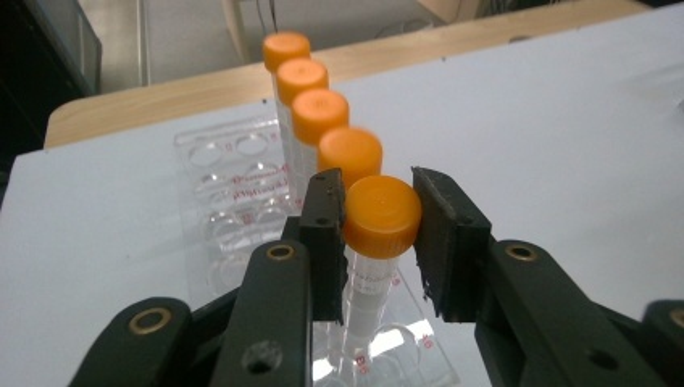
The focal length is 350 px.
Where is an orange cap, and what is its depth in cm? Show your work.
Location: (383, 202)
Endpoints: (382, 176), (382, 257)
Apparent size = 257 − 176 = 81 px
Physical size ≈ 2.2 cm
Distance = focal length × physical size / apparent size = 350 × 2.2 / 81 = 9.5 cm
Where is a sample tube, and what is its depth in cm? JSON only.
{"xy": [320, 104], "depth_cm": 12.4}
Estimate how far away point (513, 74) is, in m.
0.362
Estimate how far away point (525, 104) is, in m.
0.329
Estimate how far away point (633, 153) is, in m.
0.286
